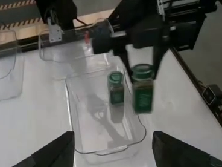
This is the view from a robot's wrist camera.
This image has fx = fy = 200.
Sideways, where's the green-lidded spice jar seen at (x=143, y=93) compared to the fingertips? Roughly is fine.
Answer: right 3 inches
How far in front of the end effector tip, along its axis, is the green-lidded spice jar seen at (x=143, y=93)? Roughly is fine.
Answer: about 12 inches
